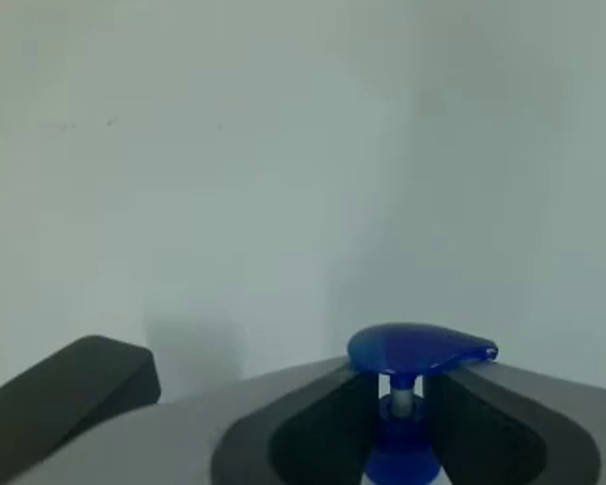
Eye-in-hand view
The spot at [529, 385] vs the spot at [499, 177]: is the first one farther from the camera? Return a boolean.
False
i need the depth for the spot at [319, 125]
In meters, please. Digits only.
0.146
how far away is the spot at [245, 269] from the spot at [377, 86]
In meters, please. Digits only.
0.123
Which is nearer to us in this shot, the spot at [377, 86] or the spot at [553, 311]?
spot at [377, 86]
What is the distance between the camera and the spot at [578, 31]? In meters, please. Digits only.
0.134
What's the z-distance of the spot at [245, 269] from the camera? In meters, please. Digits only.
0.156
